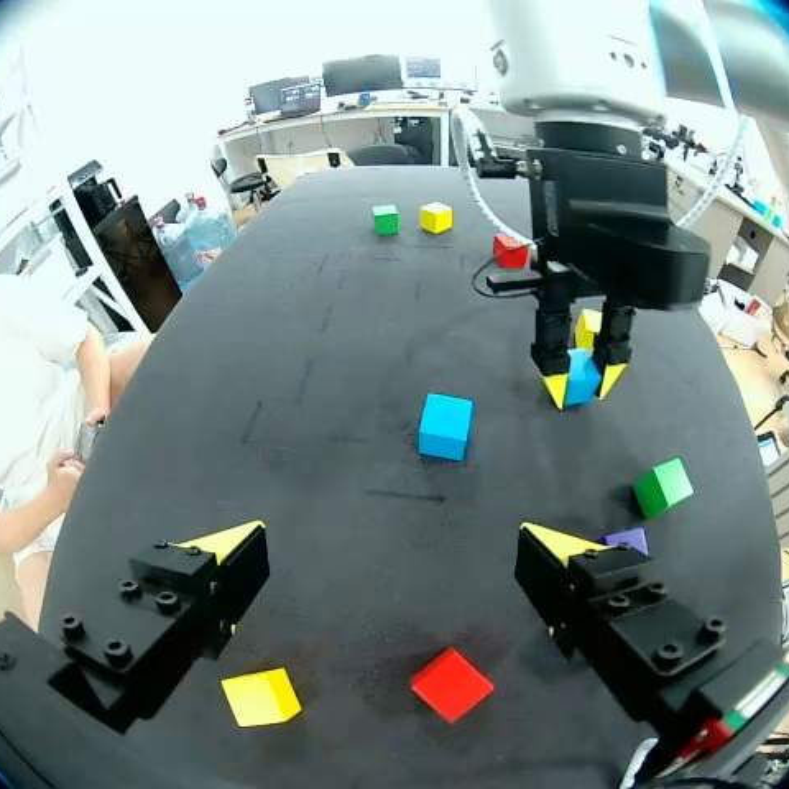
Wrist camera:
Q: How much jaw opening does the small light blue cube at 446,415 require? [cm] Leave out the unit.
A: 2.9
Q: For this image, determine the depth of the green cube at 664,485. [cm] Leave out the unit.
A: 17.2
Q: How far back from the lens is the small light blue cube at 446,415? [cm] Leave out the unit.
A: 21.8
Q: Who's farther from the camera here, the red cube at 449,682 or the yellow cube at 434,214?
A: yellow cube
